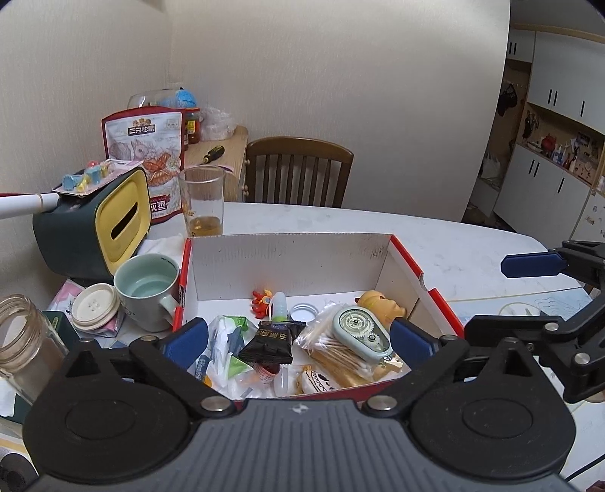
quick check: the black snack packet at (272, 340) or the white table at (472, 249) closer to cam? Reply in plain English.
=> Looking at the black snack packet at (272, 340) and the white table at (472, 249), what sits nearer the lens is the black snack packet.
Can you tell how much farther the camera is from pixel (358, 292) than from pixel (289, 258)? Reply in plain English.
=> In this image, pixel (358, 292) is behind pixel (289, 258) by roughly 6.0cm.
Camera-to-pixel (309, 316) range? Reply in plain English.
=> The z-distance from the camera to pixel (309, 316) is 38.3cm.
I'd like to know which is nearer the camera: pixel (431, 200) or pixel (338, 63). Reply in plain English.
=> Of pixel (431, 200) and pixel (338, 63), the shallower in depth is pixel (338, 63).
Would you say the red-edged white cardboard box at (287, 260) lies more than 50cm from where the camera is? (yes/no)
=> No
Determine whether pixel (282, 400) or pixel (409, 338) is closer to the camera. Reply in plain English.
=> Of pixel (282, 400) and pixel (409, 338), the lower depth value goes to pixel (282, 400).
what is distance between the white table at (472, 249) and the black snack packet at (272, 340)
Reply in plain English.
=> A straight line from the white table at (472, 249) to the black snack packet at (272, 340) would be 56.7cm long.
